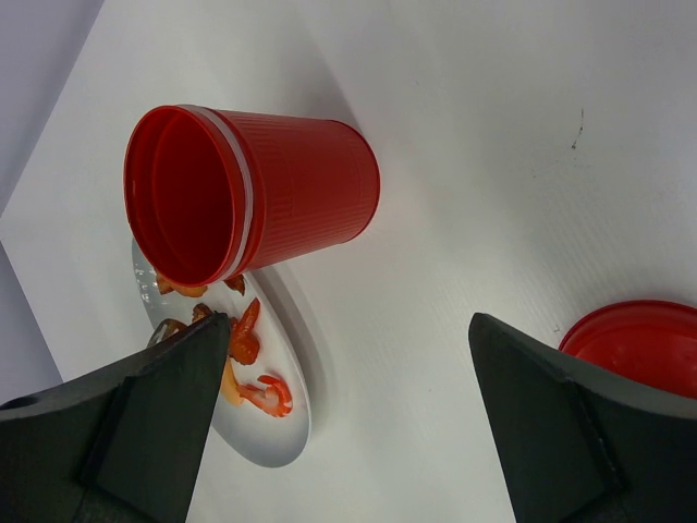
### Sideways bump of the red cup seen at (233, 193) with the gripper: leading edge is left or right, camera view?
Left.

### If the red cup were pushed a little toward the left edge of the frame, would it get farther from the centre?
Yes.

